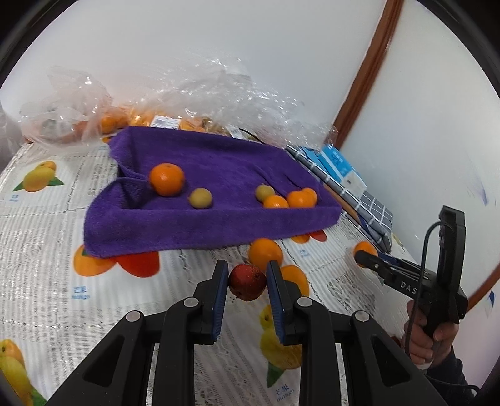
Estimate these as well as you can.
To crop the yellow-green fruit near [262, 190] out of the photo while keeping the small red fruit near [247, 282], which edge should you trim from: bottom or top? Top.
If the true camera distance of the speckled yellow fruit near [283, 357] were mistakenly recorded as the distance of the yellow-green fruit near [262, 190], would the recorded value for the yellow-green fruit near [262, 190] be too low or too high? Too low.
With a gradient filter shading the upper part of the frame, which of the speckled yellow fruit near [283, 357] or the yellow-green fruit near [262, 190] receives heavier shading? The yellow-green fruit.
